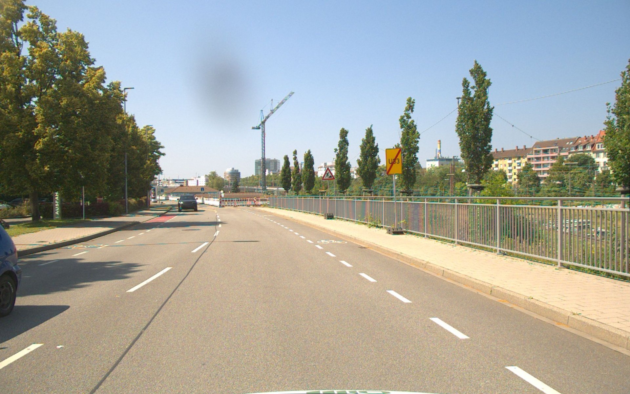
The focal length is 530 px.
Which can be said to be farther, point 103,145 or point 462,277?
point 103,145

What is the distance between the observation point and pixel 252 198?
7529 cm

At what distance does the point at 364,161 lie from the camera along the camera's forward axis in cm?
3085

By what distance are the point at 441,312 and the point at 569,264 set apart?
471 centimetres

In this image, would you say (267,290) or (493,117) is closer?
(267,290)

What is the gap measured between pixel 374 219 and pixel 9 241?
18095 millimetres

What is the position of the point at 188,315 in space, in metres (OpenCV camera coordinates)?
(-1.68, 1.48, 6.75)

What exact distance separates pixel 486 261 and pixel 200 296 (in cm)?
613

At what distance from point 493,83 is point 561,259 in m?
7.90

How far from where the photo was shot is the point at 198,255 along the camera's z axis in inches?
531

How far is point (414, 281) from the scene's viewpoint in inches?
380

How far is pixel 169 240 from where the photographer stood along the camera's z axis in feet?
60.9

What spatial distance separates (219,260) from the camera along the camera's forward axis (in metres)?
12.4

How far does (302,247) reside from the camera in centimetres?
1581

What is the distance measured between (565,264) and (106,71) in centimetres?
2438

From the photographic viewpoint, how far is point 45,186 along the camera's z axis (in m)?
26.4

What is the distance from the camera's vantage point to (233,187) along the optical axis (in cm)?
7299

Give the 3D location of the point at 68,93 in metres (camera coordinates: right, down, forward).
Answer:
(-12.70, -4.83, 26.69)

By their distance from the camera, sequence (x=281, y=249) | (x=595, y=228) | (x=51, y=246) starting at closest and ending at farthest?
(x=595, y=228) < (x=281, y=249) < (x=51, y=246)

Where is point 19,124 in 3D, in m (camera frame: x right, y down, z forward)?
(-14.44, -3.15, 25.44)

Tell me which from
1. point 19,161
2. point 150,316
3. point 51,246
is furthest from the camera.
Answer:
point 19,161

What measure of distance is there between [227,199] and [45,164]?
156 ft

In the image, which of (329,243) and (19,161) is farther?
(19,161)
